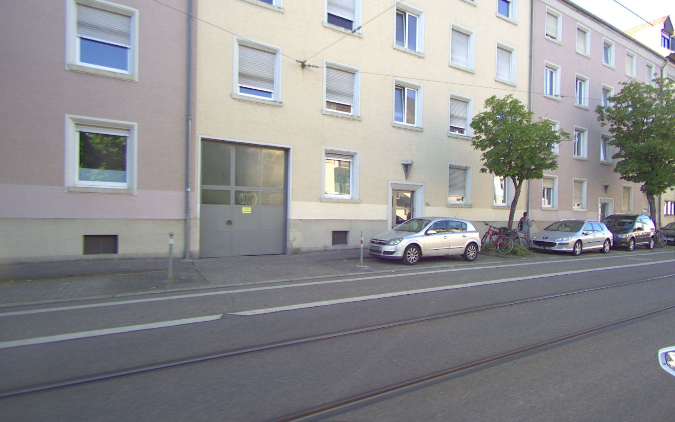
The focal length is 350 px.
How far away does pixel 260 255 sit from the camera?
11703mm

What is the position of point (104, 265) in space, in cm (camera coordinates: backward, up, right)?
(-895, -128, -608)

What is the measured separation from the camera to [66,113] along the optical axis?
9.21 m

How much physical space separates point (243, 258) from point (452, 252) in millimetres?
6862

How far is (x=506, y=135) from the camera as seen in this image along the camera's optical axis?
13775mm

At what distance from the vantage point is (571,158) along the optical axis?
21807 mm

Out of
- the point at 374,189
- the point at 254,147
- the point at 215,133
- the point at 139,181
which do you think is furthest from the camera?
the point at 374,189

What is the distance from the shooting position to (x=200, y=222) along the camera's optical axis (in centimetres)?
1118

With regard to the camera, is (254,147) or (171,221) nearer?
(171,221)

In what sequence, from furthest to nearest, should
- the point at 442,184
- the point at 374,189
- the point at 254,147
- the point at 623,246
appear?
the point at 623,246, the point at 442,184, the point at 374,189, the point at 254,147

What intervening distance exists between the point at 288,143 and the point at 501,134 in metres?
7.71

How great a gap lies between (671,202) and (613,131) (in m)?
14.5

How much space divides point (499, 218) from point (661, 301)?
40.2 ft

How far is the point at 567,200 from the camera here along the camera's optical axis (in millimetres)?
21553

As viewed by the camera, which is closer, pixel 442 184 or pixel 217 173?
pixel 217 173

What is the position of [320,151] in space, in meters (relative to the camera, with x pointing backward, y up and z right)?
(-12.93, 2.24, -0.75)

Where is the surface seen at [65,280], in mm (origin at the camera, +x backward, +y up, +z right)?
(-7678, -1418, -6097)

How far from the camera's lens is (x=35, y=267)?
8.41m

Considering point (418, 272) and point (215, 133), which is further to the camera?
point (215, 133)

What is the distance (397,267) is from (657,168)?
801 inches

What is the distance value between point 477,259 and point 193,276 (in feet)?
29.8

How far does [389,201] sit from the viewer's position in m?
14.7

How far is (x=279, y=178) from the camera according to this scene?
13453 mm
